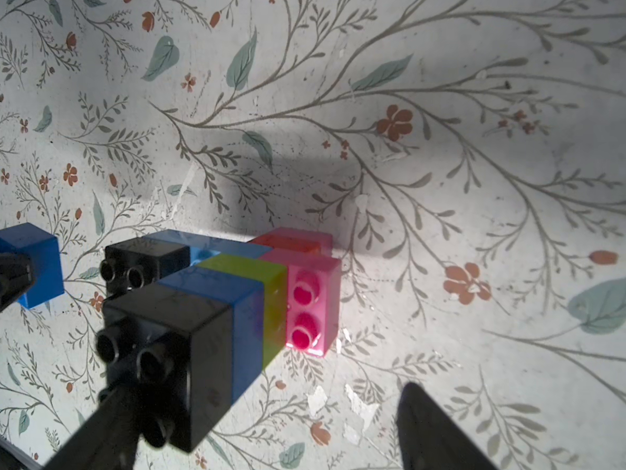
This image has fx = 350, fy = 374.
- Which way to the black end brick seen at <188, 349> from the tool tip, left or right? Tell me briefly.
- That's left.
- In the robot's wrist image, does the tool tip move up or down to aim at the black end brick seen at <188, 349>? Tell me briefly.
- Direction: up.
